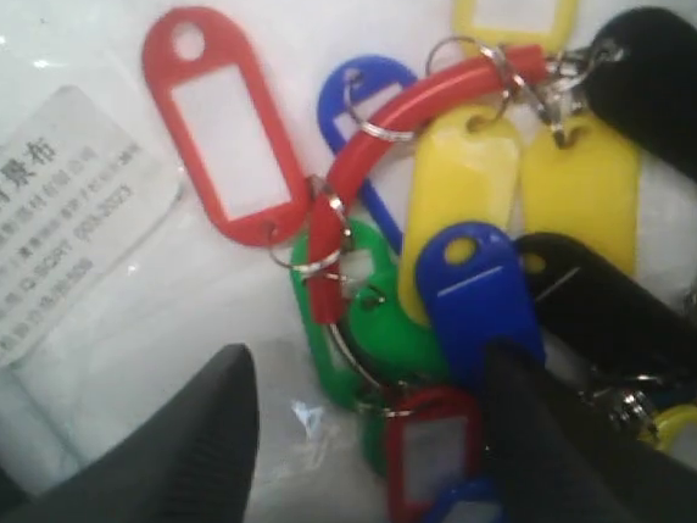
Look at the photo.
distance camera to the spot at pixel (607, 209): 5.0 inches.
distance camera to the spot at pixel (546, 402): 3.6 inches.
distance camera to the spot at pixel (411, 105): 4.6 inches.
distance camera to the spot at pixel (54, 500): 2.8 inches.
